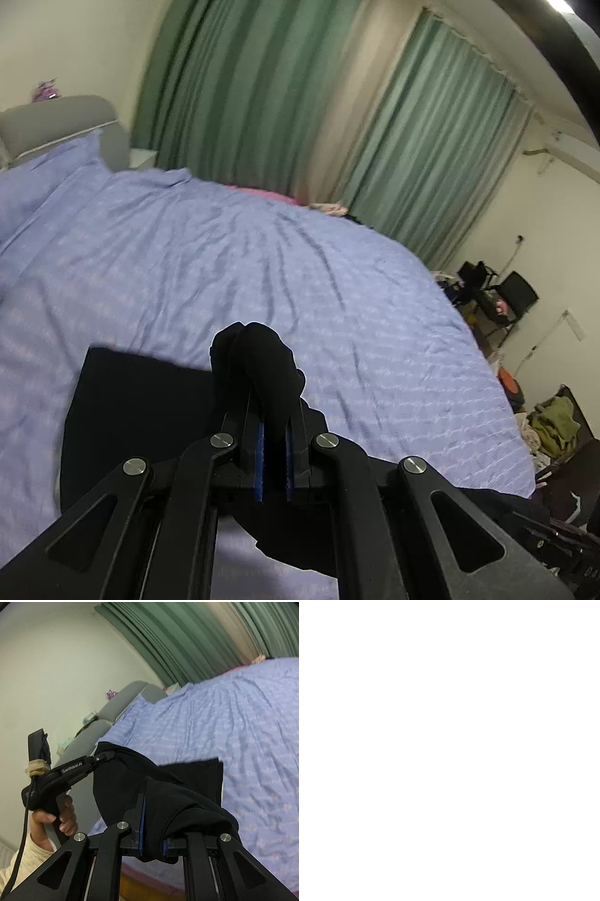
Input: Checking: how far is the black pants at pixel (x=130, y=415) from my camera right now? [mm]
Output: roughly 328 millimetres
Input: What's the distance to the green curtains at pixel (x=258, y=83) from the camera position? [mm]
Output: roughly 1687 millimetres
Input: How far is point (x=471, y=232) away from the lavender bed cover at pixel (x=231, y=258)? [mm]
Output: roughly 3032 millimetres
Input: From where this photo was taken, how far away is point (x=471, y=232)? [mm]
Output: roughly 2814 millimetres
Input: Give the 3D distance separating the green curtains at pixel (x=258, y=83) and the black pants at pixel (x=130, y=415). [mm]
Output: roughly 2273 millimetres
